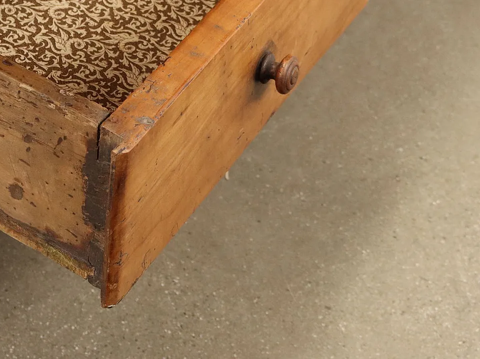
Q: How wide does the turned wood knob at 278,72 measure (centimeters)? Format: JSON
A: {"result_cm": 3.8}
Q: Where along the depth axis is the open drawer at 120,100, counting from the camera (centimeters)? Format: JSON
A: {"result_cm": 138.8}
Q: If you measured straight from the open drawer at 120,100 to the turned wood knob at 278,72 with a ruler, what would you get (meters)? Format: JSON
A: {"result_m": 0.155}
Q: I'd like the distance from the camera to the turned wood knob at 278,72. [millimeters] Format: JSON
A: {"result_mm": 1338}
